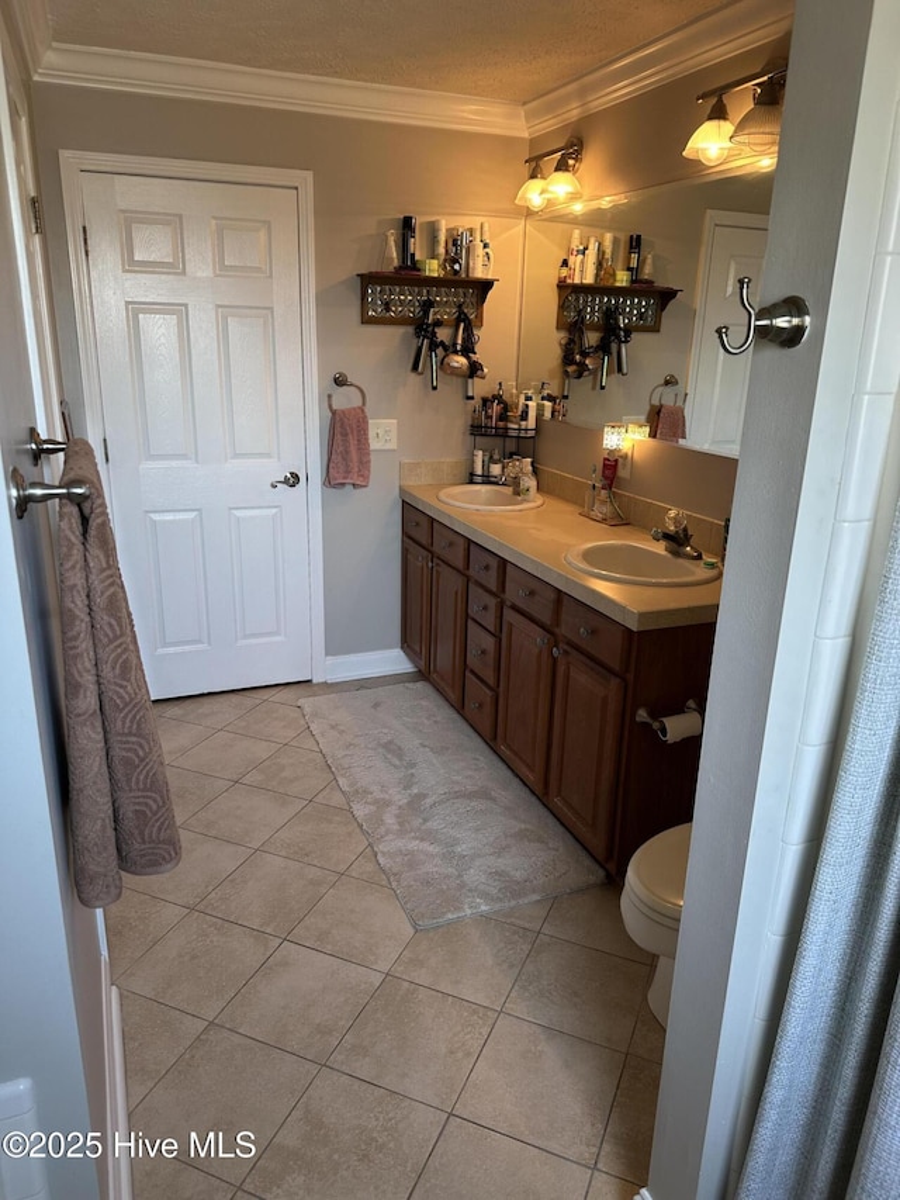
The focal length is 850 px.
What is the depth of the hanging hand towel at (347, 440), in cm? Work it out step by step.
Opposite edges: (359, 403), (357, 489)
Real span ≈ 35.4 cm
Span in pixels = √((359 - 357)² + (489 - 403)²) = 86 px
Distance = focal length × real span / span in pixels = 850 × 35.4 / 86 = 349.9 cm
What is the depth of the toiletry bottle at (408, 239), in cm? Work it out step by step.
Opposite edges: (409, 215), (408, 269)
Real span ≈ 21.4 cm
Span in pixels = √((409 - 408)² + (269 - 215)²) = 54 px
Distance = focal length × real span / span in pixels = 850 × 21.4 / 54 = 336.9 cm
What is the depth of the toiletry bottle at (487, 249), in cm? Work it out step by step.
Opposite edges: (484, 221), (489, 277)
Real span ≈ 22.6 cm
Span in pixels = √((489 - 484)² + (277 - 221)²) = 56 px
Distance = focal length × real span / span in pixels = 850 × 22.6 / 56 = 343.0 cm
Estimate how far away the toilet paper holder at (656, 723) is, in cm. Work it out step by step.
Opposite edges: (638, 723), (701, 713)
Real span ≈ 16.8 cm
Span in pixels = √((701 - 638)² + (723 - 713)²) = 64 px
Distance = focal length × real span / span in pixels = 850 × 16.8 / 64 = 223.1 cm
